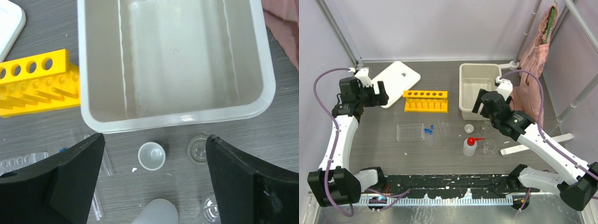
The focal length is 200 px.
Looking at this photo, is the tiny white cup @ (152, 156) farther from the camera than the bin @ (173, 120)? Write 1 for yes and 0 for no.

1

Distance of the spot at pixel (284, 82) from the lens? No need to be exact. Don't use digits.

Thirty-two centimetres

Find the depth of the spot at pixel (84, 56). No need to be exact. Don't use digits.

Twenty-five centimetres

